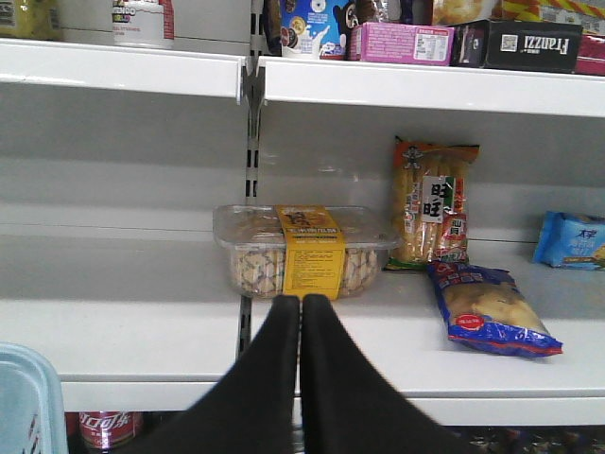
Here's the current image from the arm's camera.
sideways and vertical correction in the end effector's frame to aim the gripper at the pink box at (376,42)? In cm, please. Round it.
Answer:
Right by 7 centimetres / up by 6 centimetres.
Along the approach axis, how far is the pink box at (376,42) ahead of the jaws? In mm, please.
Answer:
About 357 millimetres.
